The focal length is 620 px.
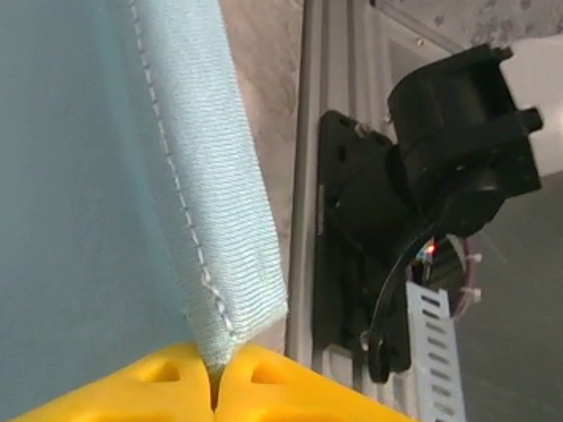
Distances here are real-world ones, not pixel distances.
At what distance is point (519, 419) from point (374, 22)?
377 mm

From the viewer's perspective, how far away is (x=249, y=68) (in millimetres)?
482

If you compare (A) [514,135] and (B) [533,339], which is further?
(B) [533,339]

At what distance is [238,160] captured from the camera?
8.9 cm

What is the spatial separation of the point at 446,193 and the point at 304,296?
0.355 ft

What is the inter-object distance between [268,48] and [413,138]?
7.75 inches

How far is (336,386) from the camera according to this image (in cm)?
8.1

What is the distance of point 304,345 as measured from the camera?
1.250ft

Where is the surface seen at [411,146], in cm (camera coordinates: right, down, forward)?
(7.2, -3.7, 35.8)

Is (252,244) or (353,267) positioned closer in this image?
(252,244)

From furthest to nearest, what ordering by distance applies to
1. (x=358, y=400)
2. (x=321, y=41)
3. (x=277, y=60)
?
(x=321, y=41), (x=277, y=60), (x=358, y=400)

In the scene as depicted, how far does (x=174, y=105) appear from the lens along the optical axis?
0.082 meters

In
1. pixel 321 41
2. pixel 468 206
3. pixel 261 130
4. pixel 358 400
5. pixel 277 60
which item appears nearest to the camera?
pixel 358 400

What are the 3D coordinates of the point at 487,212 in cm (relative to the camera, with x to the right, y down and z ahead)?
(11.3, 0.0, 36.0)

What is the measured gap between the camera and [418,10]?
670 millimetres

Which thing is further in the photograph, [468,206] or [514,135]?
[468,206]

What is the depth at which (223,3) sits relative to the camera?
50.4 centimetres

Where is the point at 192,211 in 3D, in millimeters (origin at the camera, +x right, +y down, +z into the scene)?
(-12, 0, 81)

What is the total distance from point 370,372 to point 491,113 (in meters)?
0.169

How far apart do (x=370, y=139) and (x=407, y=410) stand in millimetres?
208

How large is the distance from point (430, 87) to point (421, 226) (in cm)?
8.6

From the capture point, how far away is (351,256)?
0.431m

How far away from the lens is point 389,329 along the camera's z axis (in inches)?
16.36
